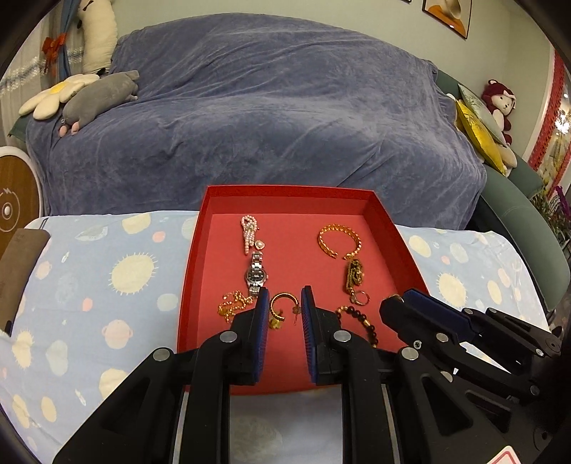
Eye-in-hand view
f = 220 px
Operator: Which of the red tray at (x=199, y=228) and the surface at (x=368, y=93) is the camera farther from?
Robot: The surface at (x=368, y=93)
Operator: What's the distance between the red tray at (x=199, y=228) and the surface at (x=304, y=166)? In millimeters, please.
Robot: 517 mm
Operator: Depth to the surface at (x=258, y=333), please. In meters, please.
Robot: 0.084 m
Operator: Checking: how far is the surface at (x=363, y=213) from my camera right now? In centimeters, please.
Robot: 33.5 cm
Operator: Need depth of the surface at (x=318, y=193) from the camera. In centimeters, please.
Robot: 30.0 cm
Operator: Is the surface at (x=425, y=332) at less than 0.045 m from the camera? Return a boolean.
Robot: False
